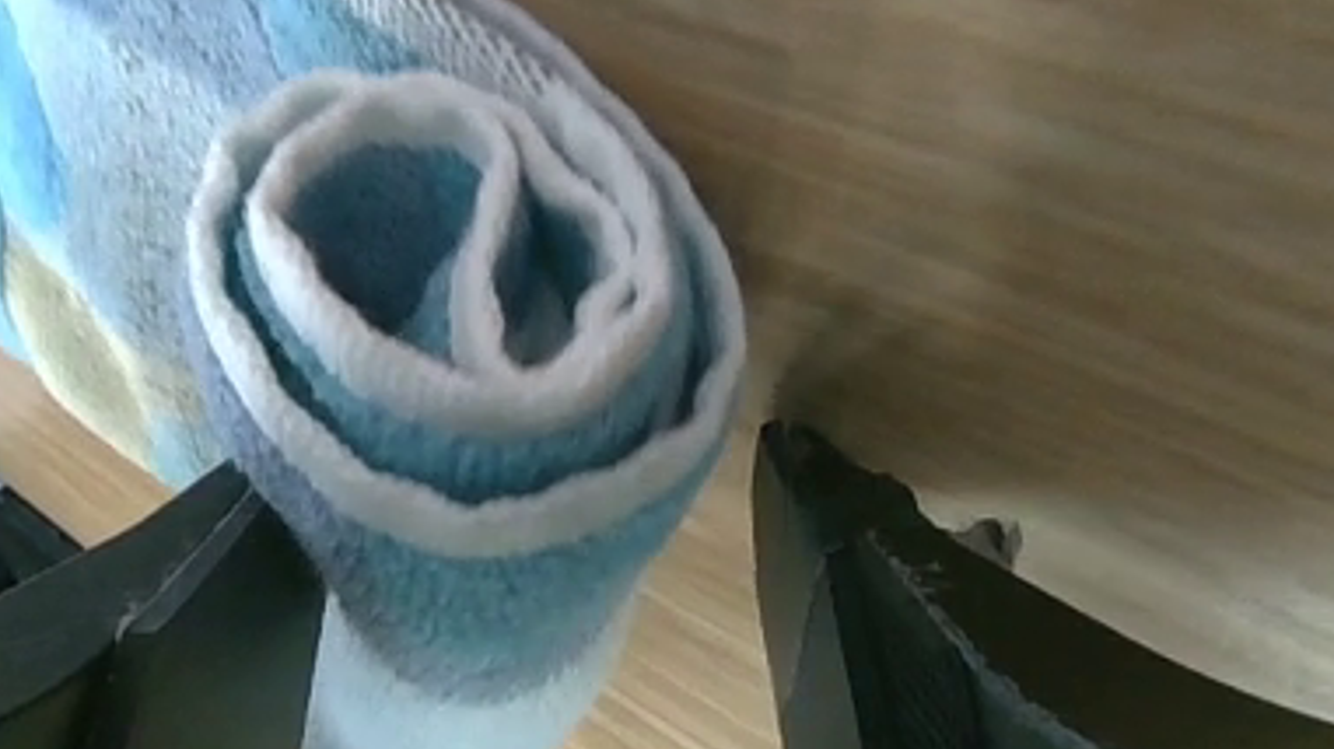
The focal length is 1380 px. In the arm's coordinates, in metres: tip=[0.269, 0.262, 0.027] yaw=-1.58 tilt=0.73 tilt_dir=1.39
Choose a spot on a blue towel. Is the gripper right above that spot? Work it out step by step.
Blue towel: at (463, 334)
Where the gripper would land: (640, 357)
Offset right in the image ≈ 0.007 m (as if seen from straight overhead; perspective puts the point's pixel left of the landing spot)
Offset up in the image ≈ 0.034 m
Image right, in the arm's axes = (cos(yaw), sin(yaw)) = (cos(-1.58), sin(-1.58)) = (-0.009, -1.000)
Image up, in the arm's axes = (-sin(yaw), cos(yaw)) = (1.000, -0.009)
Move = offset right * image right + offset up * image up = 0.007 * (-0.009, -1.000) + 0.034 * (1.000, -0.009) = (0.034, -0.007) m
Goal = tip + move = (0.269, 0.262) + (0.034, -0.007) = (0.303, 0.255) m
Length of the move = sqrt(0.034^2 + (-0.007)^2) = 0.035 m
Lined up (within 0.02 m)? 0.035 >= 0.02, so no
